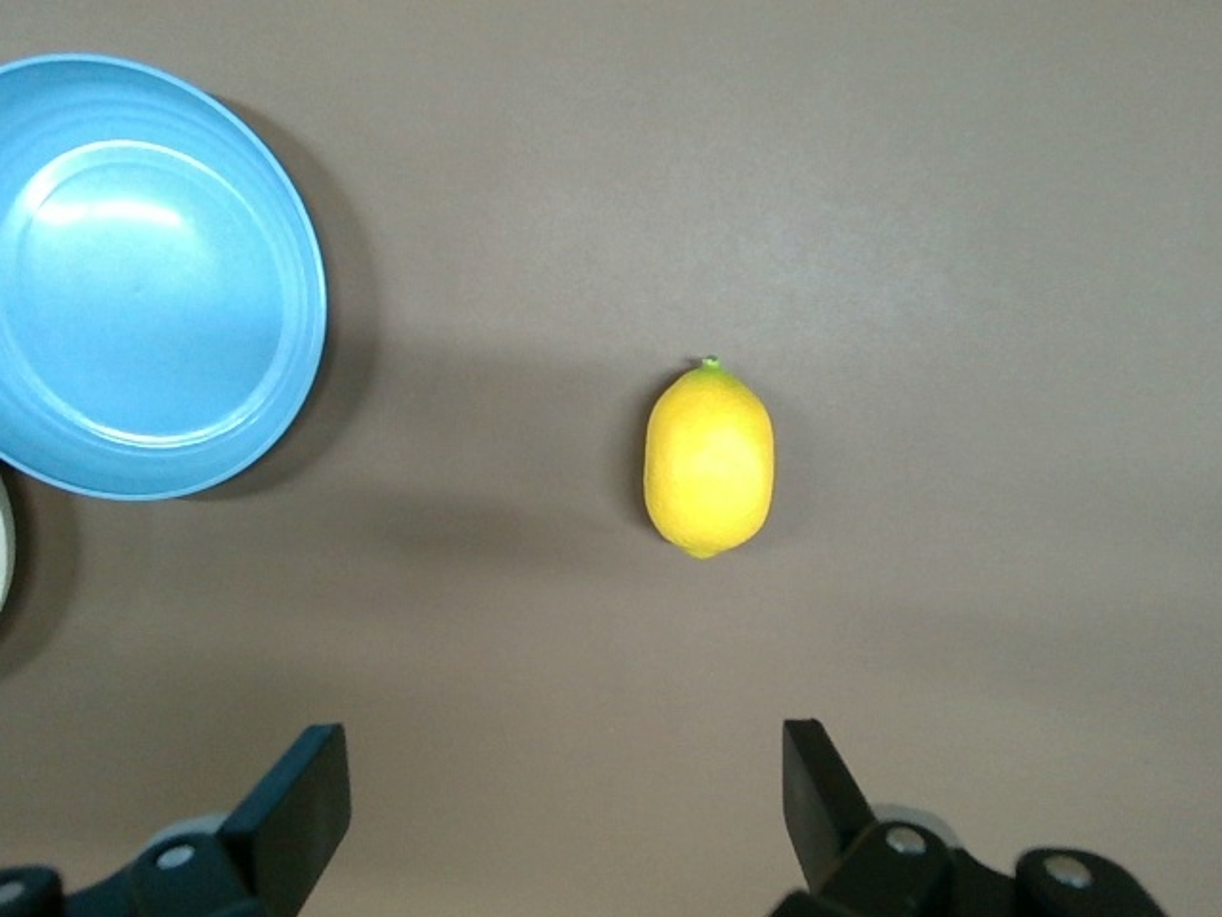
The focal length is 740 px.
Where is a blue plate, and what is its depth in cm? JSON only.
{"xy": [163, 287], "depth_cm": 35.2}
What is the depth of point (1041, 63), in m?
0.341
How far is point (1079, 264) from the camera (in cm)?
35.9
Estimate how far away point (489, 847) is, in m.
0.418
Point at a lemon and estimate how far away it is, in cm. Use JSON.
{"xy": [711, 428], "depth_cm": 31.6}
